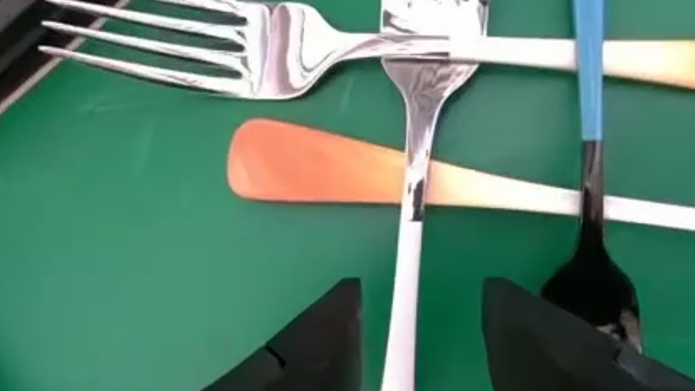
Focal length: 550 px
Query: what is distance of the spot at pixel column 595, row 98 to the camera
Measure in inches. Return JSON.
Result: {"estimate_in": 4.8}
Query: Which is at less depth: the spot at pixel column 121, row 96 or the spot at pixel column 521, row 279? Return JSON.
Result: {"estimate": "spot at pixel column 521, row 279"}
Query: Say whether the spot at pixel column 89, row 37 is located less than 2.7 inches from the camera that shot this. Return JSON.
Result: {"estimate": false}
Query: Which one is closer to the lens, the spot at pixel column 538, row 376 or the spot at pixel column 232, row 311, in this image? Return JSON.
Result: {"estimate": "spot at pixel column 538, row 376"}
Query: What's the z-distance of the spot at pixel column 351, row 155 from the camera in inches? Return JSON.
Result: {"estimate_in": 5.3}
